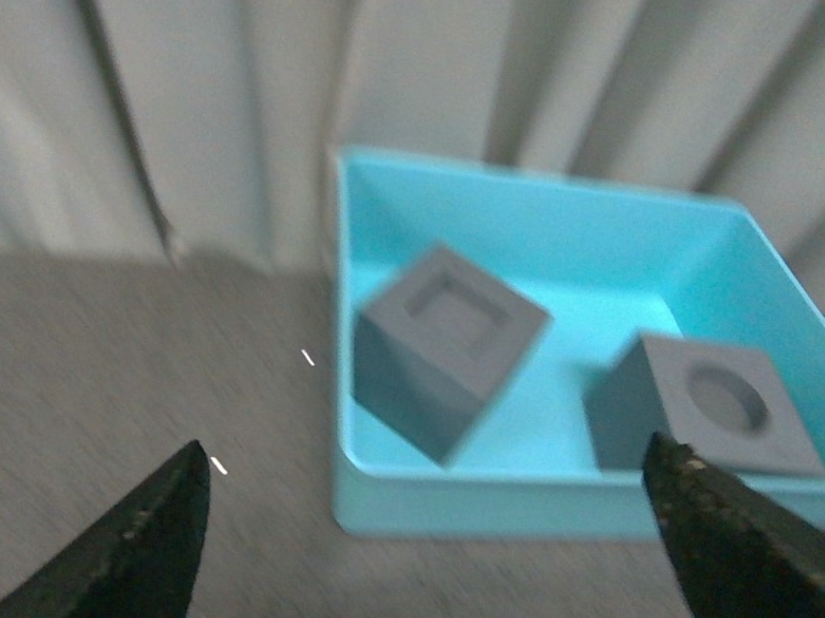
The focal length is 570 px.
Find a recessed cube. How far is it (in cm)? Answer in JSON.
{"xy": [444, 337], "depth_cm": 32.8}
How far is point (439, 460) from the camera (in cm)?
36.5
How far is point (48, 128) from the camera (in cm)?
36.8
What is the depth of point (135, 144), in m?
0.376
